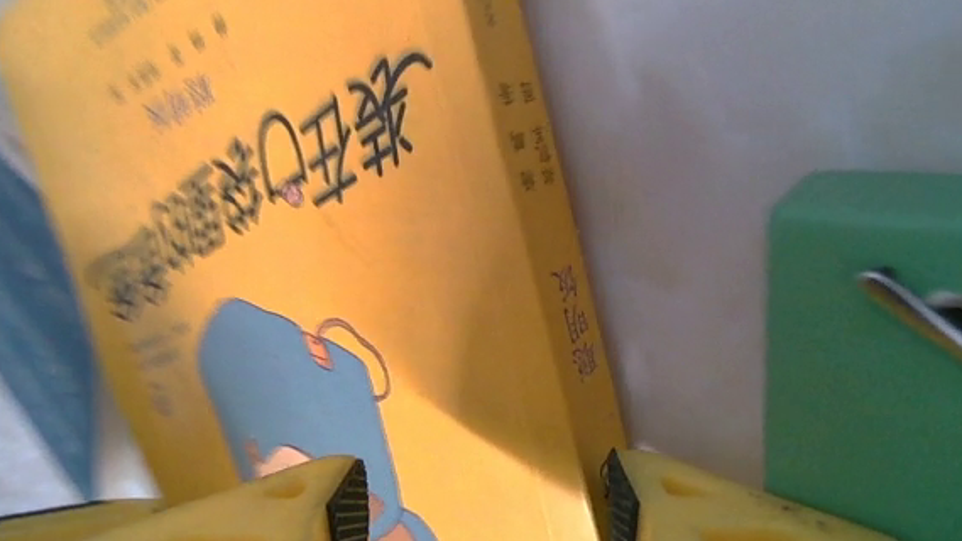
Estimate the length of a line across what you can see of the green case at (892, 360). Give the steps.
Actual span ≈ 3.8 cm
Edge pixels: (892, 173), (892, 533)
Span in pixels = 533 - 173 = 360 px
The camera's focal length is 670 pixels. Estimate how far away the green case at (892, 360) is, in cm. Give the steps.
Distance from the camera = focal length × actual span / span in pixels = 670 × 3.8 / 360 = 7.1 cm
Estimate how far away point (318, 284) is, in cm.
11.5
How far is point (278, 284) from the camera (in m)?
0.123
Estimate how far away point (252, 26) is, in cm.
10.9
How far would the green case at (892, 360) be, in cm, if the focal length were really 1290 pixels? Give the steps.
Distance from the camera = focal length × actual span / span in pixels = 1290 × 3.8 / 360 = 13.6 cm
